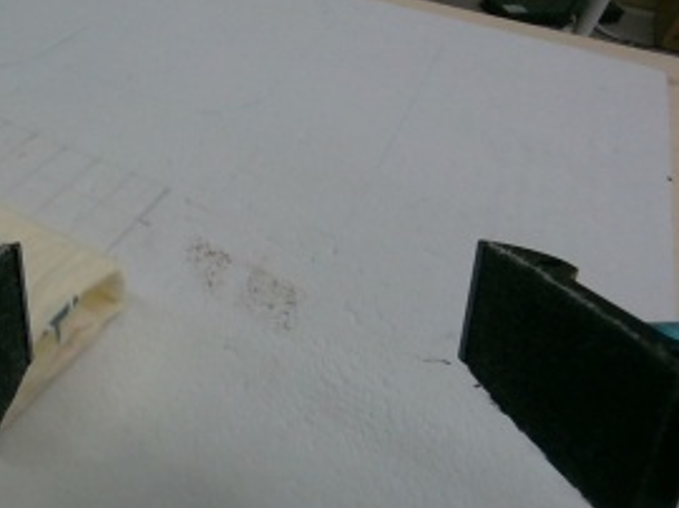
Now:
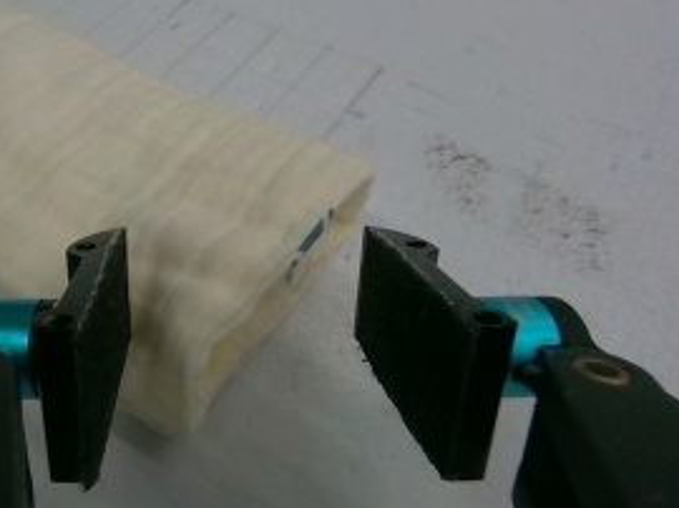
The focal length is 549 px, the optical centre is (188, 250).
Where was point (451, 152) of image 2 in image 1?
[205, 249]
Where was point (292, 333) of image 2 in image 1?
[70, 380]
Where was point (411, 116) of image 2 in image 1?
[183, 224]
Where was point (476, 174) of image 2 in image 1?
[220, 265]
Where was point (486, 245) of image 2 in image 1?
[217, 314]
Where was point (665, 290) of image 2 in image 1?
[327, 341]
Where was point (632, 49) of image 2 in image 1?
[341, 177]
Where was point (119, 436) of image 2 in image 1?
out of view
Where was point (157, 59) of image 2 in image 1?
[3, 180]
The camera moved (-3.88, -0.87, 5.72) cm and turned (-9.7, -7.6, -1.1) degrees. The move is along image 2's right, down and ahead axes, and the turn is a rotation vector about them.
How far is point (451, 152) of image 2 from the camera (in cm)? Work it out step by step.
Same point in image 1: (205, 249)
Lens distortion: small
Corrected for the turn = (205, 249) rotated by (9.7, 7.6, 1.1) degrees = (281, 155)
Parallax in x = 281 - 451 = -170 px
Pixels from centre = 281 - 188 = 93 px
Depth = (focal length · move right - pixels from centre · move ahead) / parallax = (549 · (-3.88) - 93 · 5.72) / (-170) = (-2130.12 - 531.96) / (-170) = -2662.08 / (-170) = 15.7 cm
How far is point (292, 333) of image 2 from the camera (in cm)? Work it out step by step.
Same point in image 1: (70, 380)
Lens distortion: small
Corrected for the turn = (70, 380) rotated by (9.7, 7.6, 1.1) degrees = (145, 282)
Parallax in x = 145 - 292 = -147 px
Pixels from centre = 145 - 188 = -43 px
Depth = (focal length · move right - pixels from centre · move ahead) / parallax = (549 · (-3.88) - (-43) · 5.72) / (-147) = (-2130.12 - (-245.96)) / (-147) = -1884.16 / (-147) = 12.8 cm
